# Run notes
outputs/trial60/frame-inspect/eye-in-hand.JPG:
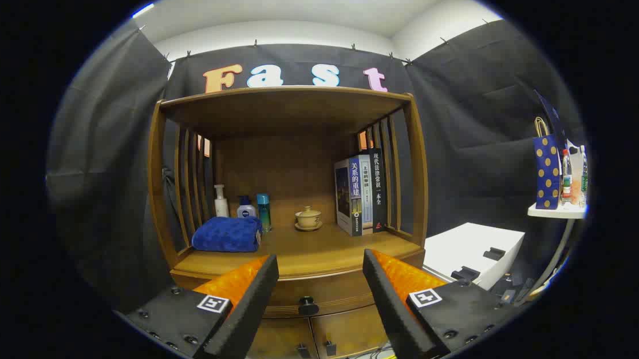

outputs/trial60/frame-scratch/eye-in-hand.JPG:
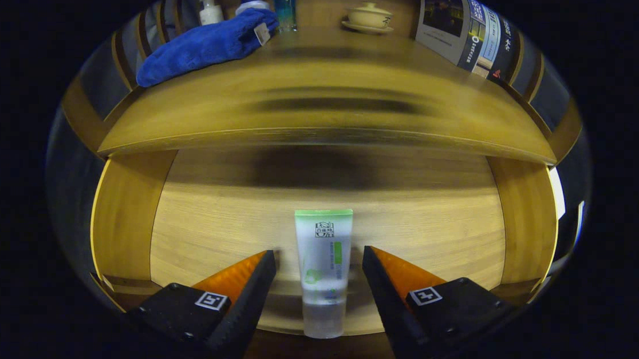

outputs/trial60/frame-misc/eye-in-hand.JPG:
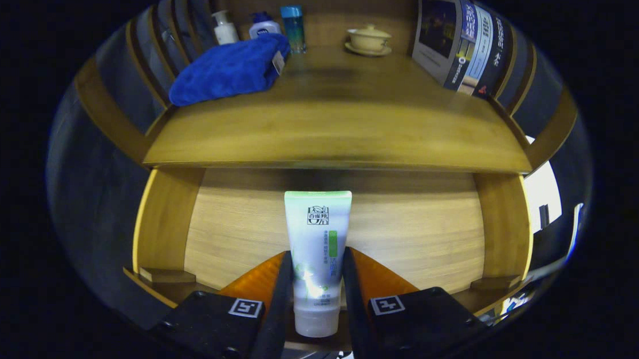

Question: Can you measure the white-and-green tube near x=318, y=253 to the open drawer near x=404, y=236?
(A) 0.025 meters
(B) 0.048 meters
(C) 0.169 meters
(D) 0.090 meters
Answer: C

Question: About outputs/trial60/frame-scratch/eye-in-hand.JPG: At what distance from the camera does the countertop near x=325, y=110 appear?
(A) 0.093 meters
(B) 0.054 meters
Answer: A

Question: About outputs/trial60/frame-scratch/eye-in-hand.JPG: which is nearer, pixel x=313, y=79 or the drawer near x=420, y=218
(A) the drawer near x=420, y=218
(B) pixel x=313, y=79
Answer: B

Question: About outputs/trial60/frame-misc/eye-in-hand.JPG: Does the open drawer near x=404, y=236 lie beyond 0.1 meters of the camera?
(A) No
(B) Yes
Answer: B

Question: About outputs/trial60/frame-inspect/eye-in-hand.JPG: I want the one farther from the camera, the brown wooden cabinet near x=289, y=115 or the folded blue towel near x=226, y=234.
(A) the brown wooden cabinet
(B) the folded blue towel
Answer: A

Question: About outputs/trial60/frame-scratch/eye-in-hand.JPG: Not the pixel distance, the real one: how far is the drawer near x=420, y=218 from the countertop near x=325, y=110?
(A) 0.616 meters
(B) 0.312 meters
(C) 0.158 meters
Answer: C

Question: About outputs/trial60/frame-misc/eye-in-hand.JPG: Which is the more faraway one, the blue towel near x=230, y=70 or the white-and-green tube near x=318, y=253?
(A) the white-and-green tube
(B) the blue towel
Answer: B

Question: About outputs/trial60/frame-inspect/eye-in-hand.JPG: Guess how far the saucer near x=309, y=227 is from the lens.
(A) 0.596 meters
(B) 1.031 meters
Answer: A

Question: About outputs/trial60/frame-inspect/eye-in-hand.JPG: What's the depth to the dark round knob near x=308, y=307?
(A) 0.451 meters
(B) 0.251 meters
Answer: B

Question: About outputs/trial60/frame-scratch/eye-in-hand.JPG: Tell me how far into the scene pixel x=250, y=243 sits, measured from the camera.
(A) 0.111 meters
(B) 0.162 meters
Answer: B

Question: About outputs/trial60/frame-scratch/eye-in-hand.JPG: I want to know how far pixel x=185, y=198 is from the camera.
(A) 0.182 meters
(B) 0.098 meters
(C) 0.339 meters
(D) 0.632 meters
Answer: A

